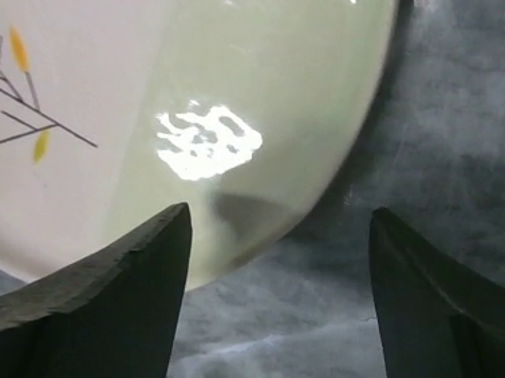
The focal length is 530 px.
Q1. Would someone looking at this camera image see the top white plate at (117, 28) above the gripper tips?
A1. Yes.

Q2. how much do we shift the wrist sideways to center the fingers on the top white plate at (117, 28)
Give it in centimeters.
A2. Something like 5.0 cm to the left.

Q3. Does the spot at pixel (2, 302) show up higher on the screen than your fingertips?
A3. No.

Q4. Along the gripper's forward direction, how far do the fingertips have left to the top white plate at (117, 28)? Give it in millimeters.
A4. Around 52 mm to go.

